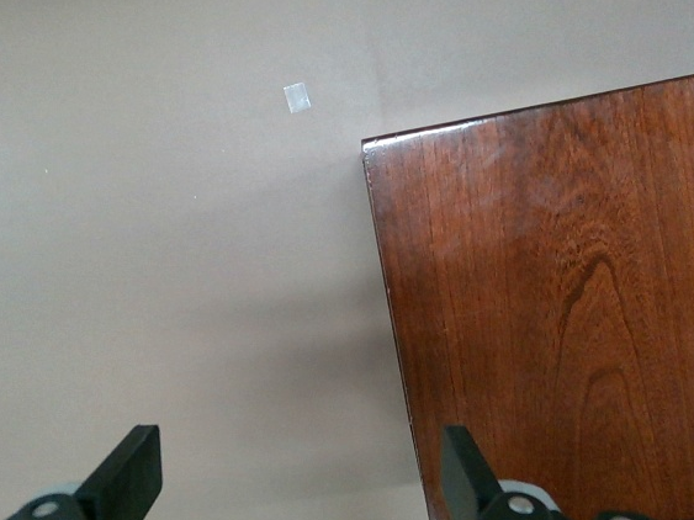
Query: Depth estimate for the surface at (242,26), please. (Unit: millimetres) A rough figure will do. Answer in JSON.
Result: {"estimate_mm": 529}
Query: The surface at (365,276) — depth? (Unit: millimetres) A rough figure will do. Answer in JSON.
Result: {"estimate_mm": 572}
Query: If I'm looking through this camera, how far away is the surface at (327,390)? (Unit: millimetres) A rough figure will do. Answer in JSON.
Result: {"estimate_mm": 596}
